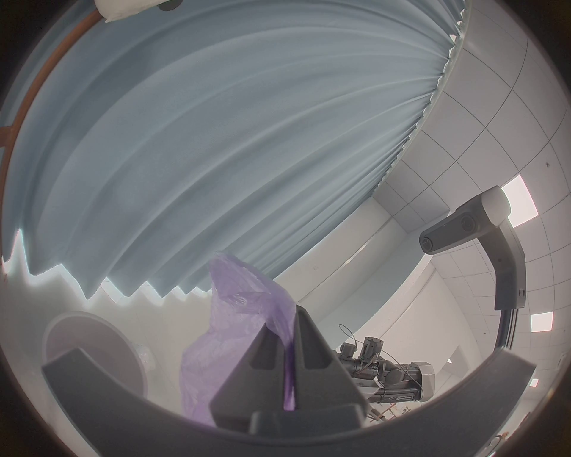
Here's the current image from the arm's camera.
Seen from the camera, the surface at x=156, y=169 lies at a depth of 26 cm.
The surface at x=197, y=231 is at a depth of 45 cm.
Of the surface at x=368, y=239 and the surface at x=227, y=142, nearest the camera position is the surface at x=227, y=142.
